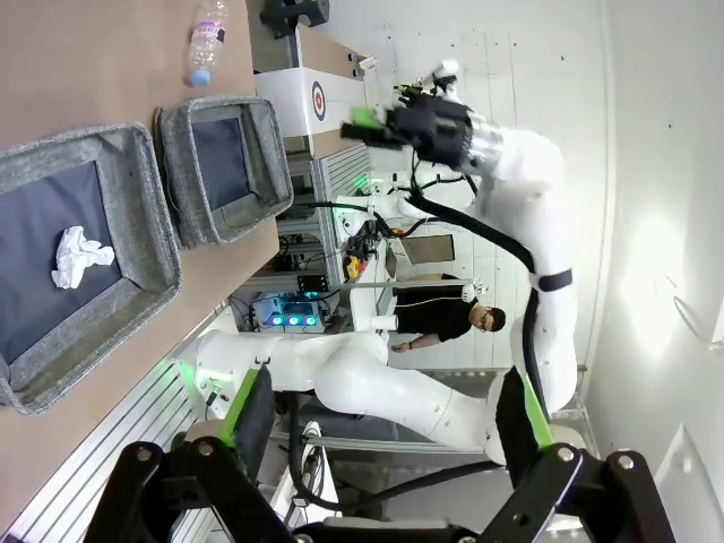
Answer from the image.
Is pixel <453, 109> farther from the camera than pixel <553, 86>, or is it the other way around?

Pixel <553, 86>.

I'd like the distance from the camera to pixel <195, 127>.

608 millimeters.

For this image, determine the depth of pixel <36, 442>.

309 millimeters.

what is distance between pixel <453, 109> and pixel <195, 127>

412 millimeters.

